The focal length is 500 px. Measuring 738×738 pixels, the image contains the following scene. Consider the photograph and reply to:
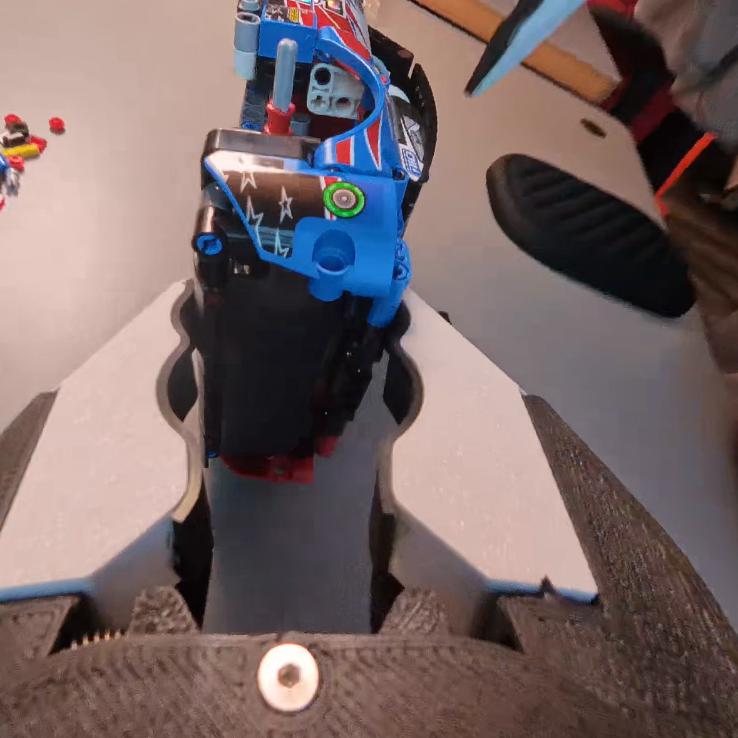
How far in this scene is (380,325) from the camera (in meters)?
0.116

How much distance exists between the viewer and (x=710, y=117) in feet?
1.207

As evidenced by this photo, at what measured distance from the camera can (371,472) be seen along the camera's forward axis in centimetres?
22.2

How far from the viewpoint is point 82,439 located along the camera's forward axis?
0.077m

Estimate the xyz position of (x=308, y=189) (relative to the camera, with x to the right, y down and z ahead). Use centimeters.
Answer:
(-1.3, -3.5, 9.5)

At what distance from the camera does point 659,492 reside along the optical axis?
31.0cm

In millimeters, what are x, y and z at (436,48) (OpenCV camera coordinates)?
(70, -358, 554)

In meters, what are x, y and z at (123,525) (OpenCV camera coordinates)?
(-0.034, 0.021, 0.066)

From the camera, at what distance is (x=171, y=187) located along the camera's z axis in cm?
25.2

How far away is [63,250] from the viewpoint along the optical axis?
20.1 cm

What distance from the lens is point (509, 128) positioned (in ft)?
1.690

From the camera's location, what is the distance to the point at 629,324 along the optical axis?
15.77 inches
